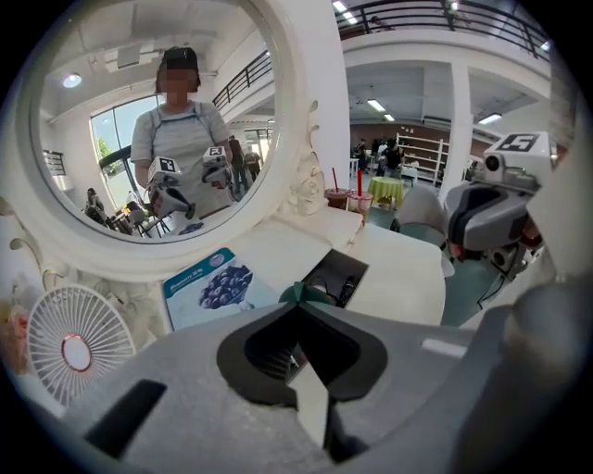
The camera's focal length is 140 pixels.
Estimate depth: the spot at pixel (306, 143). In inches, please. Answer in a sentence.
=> Relative to the camera, the spot at pixel (306, 143) sits at a depth of 12.2 inches.
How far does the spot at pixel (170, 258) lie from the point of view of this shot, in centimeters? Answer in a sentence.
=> Seen from the camera, the spot at pixel (170, 258) lies at a depth of 16.7 centimeters.
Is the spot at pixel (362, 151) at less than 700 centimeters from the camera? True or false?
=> true
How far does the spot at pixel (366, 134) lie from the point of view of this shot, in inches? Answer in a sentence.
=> The range from the camera to the spot at pixel (366, 134) is 148.5 inches.
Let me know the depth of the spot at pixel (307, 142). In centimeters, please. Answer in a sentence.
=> The camera is separated from the spot at pixel (307, 142) by 31.0 centimeters.
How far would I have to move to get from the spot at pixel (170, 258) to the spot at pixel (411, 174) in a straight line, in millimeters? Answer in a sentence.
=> The vector from the spot at pixel (170, 258) to the spot at pixel (411, 174) has a length of 4951 millimeters.
